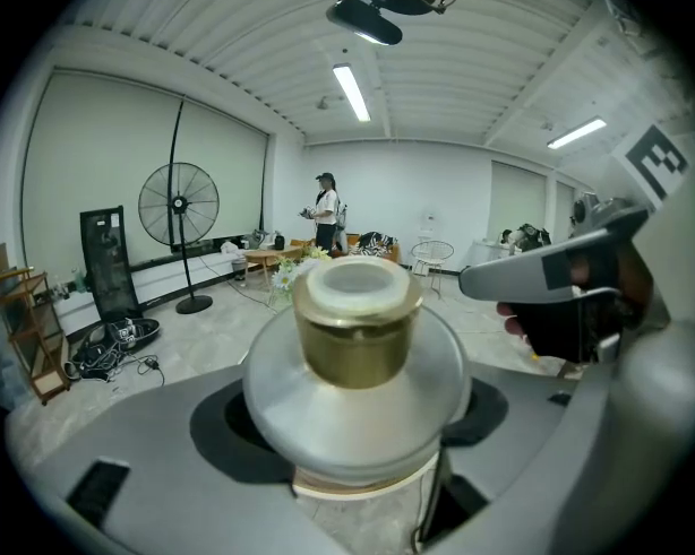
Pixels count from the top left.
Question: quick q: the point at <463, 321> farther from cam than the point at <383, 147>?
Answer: no

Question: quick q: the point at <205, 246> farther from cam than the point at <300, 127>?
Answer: no

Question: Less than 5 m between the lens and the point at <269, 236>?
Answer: yes

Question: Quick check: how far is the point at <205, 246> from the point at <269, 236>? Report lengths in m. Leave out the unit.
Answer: 1.10

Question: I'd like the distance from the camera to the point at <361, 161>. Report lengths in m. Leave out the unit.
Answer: 3.08

